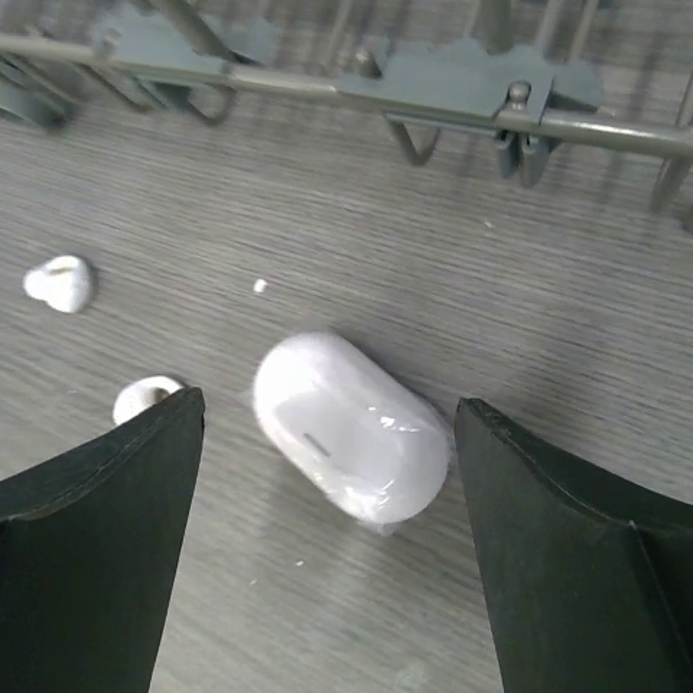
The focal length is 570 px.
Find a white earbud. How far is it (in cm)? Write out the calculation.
Pixel: (61, 282)
Edge pixels: (49, 306), (74, 256)
Span in pixels = √((74 - 49)² + (306 - 256)²) = 56 px
True span ≈ 2.3 cm
Depth = focal length · true span / span in pixels = 570 · 2.3 / 56 = 23.4 cm
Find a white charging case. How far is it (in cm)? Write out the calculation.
Pixel: (352, 429)
Edge pixels: (263, 360), (433, 496)
Span in pixels = √((433 - 263)² + (496 - 360)²) = 218 px
True span ≈ 6.5 cm
Depth = focal length · true span / span in pixels = 570 · 6.5 / 218 = 17.0 cm
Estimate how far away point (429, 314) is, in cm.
18.2
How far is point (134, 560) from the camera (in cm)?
10.2
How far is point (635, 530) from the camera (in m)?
0.062
